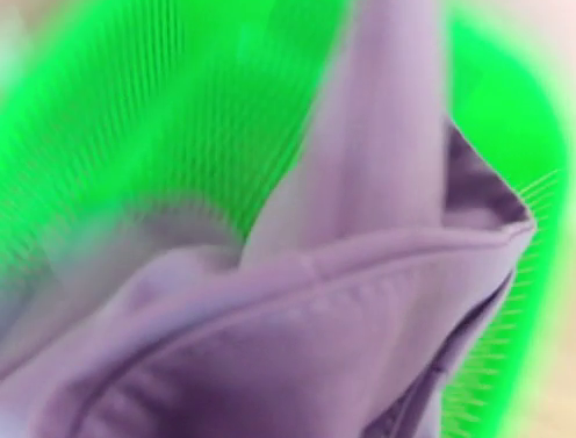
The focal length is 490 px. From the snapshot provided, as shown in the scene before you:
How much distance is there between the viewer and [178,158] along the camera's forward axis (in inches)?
11.00

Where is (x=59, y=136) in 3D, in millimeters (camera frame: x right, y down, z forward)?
(-111, -42, 218)

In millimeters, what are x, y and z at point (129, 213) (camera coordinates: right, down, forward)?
(-89, -4, 265)

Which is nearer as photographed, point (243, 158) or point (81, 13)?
point (81, 13)

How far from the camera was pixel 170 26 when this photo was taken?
26.0 centimetres

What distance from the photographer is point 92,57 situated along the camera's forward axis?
0.214 metres

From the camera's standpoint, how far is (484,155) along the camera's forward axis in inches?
10.99

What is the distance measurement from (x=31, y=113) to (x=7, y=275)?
8.2 cm

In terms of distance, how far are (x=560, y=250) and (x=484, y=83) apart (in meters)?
0.108

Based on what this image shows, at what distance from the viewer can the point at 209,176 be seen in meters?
0.279

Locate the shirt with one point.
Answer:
(279, 381)

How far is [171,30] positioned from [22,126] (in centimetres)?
11.2

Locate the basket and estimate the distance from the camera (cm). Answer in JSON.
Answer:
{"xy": [105, 112], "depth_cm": 24.5}

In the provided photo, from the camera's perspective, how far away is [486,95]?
0.854 ft

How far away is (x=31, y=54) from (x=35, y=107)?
2.5 centimetres

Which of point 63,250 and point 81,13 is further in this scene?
point 63,250

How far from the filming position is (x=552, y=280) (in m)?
0.194

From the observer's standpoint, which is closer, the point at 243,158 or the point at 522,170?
the point at 522,170

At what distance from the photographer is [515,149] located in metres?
0.256
